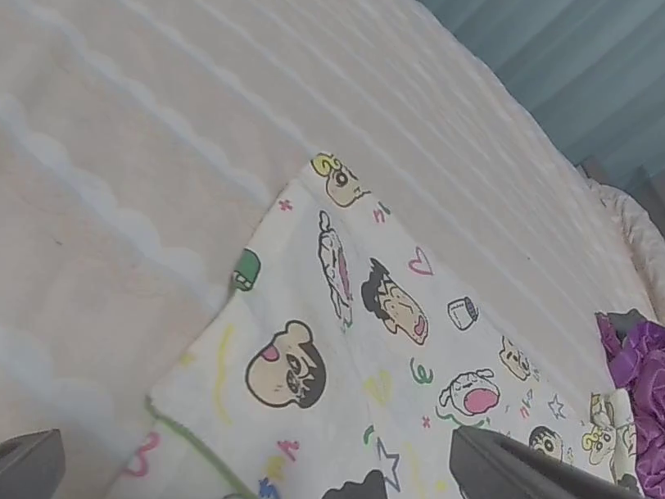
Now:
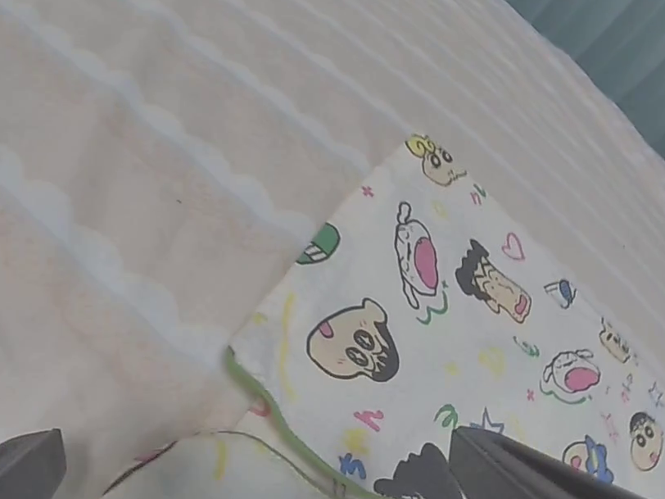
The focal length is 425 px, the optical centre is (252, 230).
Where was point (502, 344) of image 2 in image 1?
[398, 369]
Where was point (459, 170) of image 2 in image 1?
[364, 188]
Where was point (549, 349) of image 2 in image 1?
[446, 372]
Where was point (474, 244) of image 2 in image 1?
[375, 264]
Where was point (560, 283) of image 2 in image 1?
[463, 301]
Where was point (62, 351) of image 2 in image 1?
out of view
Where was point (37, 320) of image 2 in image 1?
out of view
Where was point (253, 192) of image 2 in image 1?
[140, 230]
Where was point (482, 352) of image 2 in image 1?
[380, 387]
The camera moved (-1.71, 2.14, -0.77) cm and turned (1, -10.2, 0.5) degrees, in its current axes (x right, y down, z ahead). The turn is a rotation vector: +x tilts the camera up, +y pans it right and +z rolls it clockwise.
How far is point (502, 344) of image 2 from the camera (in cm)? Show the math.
In image 1: (398, 369)
Lens distortion: too large to triangulate
Estimated depth ~ 21.3 cm
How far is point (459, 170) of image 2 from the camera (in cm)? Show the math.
In image 1: (364, 188)
Lens distortion: too large to triangulate
Estimated depth ~ 27.9 cm
